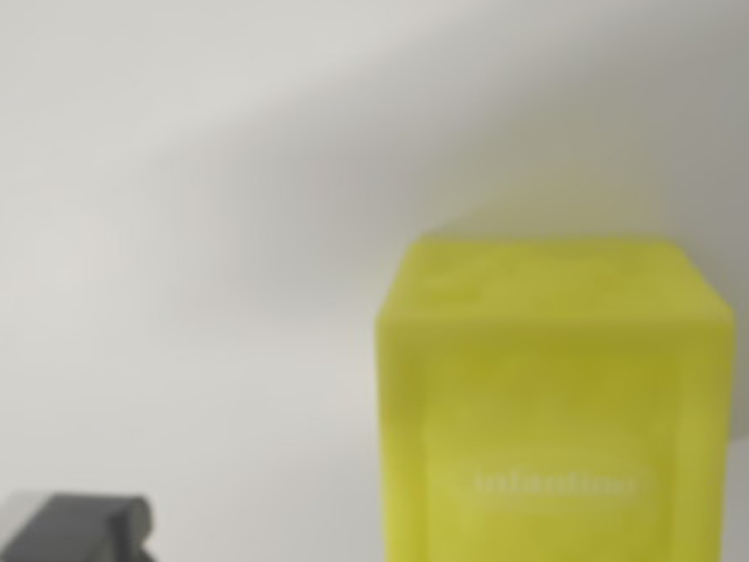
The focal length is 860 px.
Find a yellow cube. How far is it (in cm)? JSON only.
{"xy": [556, 370], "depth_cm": 12.9}
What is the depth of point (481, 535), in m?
0.14
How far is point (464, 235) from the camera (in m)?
0.18
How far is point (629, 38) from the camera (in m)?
0.17
